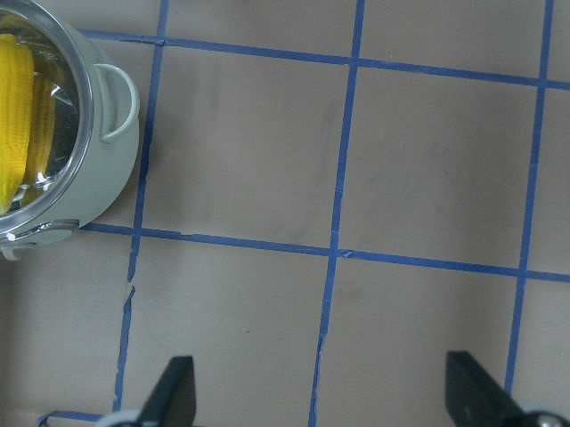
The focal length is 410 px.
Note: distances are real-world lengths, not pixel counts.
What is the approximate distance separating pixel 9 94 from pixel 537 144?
600mm

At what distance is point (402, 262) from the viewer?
51.0 cm

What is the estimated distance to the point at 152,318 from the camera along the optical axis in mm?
510

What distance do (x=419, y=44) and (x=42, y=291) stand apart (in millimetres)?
557

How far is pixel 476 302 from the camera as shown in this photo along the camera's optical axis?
20.10 inches

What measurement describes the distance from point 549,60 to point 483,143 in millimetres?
132

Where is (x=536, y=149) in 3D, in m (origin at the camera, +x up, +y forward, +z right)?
(0.082, 0.510, 0.310)

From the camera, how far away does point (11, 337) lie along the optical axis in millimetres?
510

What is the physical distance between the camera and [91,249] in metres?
0.509

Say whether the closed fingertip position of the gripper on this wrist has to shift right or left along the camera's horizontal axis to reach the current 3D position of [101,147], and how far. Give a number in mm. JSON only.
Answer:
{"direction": "left", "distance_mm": 187}

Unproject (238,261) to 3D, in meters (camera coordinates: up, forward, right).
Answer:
(-0.057, 0.510, -0.059)

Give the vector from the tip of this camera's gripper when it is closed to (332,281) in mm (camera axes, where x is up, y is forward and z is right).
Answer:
(-24, 350, 45)

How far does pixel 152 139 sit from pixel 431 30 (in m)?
0.368

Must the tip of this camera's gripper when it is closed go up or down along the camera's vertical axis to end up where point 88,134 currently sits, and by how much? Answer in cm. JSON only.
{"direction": "up", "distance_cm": 13.1}

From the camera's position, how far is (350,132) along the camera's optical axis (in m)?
0.509

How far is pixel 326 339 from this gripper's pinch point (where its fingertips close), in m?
0.365

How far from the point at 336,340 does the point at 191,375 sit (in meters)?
0.389

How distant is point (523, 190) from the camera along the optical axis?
0.510 metres

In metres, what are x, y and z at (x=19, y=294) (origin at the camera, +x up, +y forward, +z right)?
(-0.098, 0.510, -0.330)

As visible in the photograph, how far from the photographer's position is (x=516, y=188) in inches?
20.08

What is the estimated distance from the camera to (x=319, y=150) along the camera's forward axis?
50.9 cm

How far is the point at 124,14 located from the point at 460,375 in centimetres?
54.3
